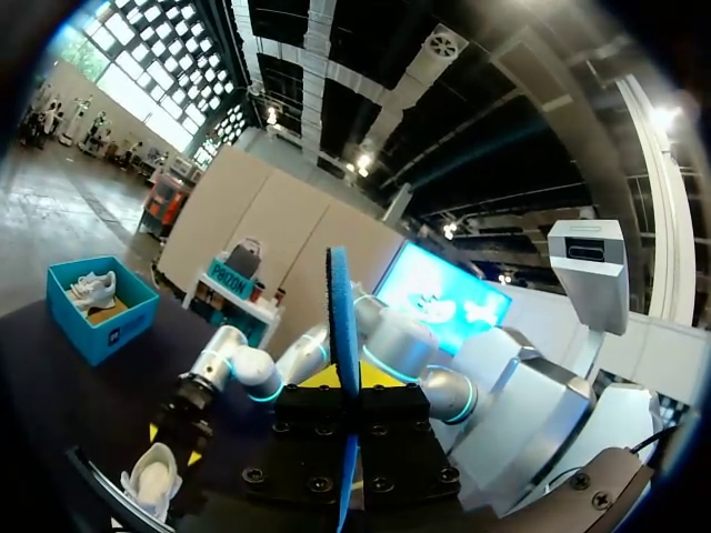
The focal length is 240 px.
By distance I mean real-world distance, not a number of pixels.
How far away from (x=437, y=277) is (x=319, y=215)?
1.246 meters

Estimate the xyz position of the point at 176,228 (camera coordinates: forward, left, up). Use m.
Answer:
(2.158, 2.094, 0.516)

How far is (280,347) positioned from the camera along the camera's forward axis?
86.98 inches

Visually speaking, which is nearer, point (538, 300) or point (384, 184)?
point (538, 300)

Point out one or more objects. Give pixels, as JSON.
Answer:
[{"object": "insole", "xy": [339, 332]}]

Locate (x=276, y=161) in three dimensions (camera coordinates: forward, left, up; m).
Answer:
(7.324, 2.737, 3.893)

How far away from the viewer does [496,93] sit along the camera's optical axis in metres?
2.642

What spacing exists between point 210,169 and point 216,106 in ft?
18.780

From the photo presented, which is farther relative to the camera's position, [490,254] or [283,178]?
[490,254]

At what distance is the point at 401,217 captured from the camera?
293.00 inches

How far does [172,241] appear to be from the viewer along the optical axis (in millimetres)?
2158

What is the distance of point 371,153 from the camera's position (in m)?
6.065

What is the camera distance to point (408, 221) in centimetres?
753.0

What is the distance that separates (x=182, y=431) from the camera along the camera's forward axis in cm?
31.0

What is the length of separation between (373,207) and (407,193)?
1515 millimetres

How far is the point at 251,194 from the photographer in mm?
2227

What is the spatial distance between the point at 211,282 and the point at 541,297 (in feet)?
10.702

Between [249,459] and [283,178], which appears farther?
[283,178]
